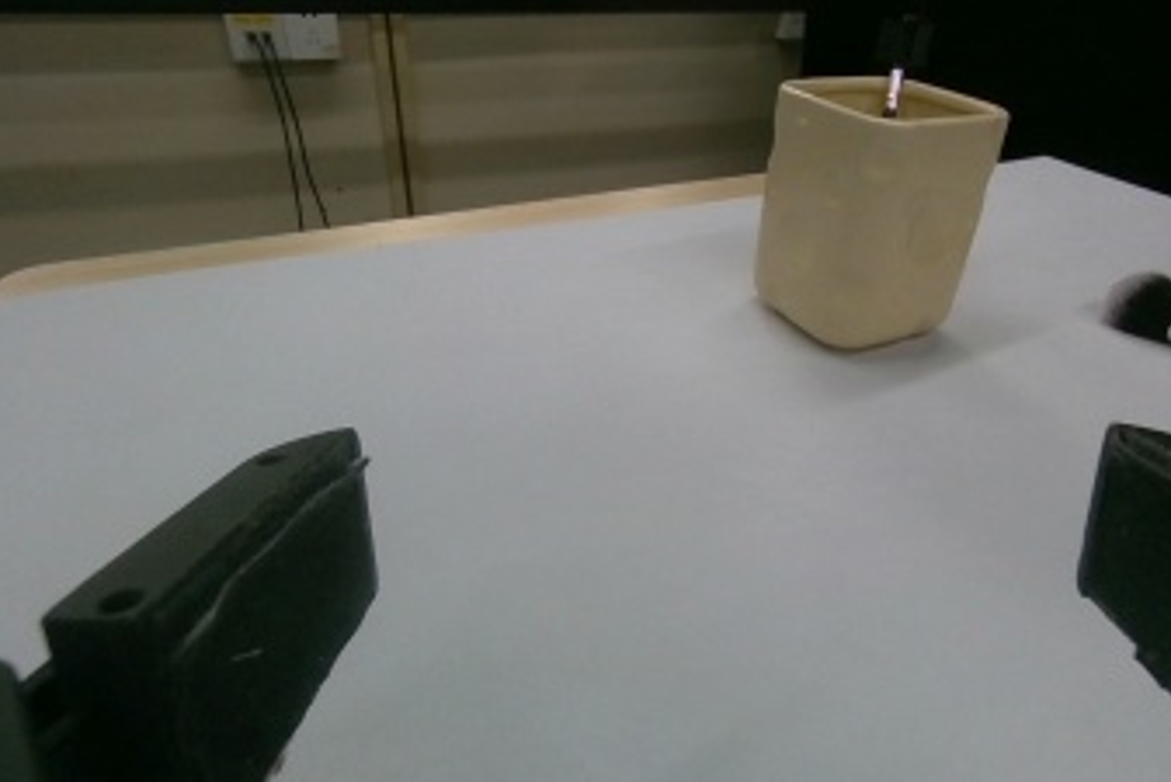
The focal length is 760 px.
**Would the cup @ (x=877, y=178) go between two walls 50 millimeters apart?
1) Yes 2) No**
2

**Camera distance of the makeup brush @ (x=1148, y=311)?
1) 386 millimeters 2) 223 millimeters**
1

